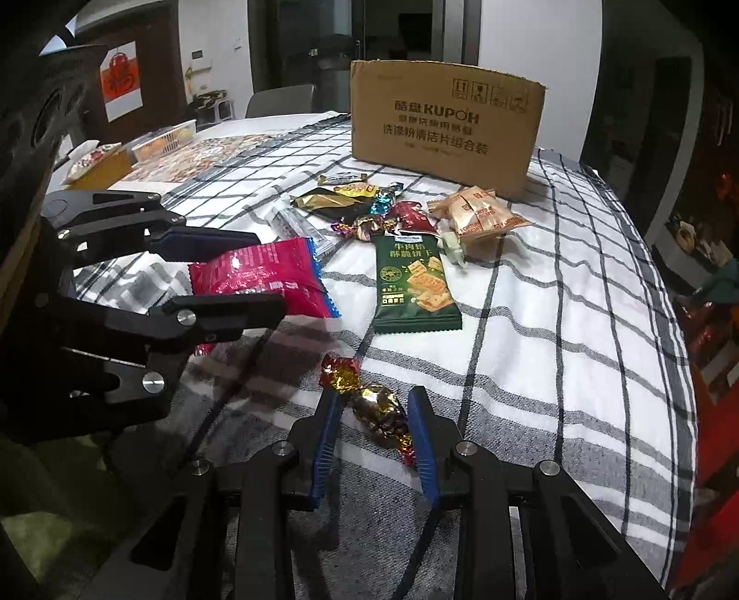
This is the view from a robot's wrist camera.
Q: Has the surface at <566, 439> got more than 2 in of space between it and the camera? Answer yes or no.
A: Yes
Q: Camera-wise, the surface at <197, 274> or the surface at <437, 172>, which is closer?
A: The surface at <197, 274>
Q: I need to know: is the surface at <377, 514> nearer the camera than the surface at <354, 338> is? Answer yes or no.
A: Yes
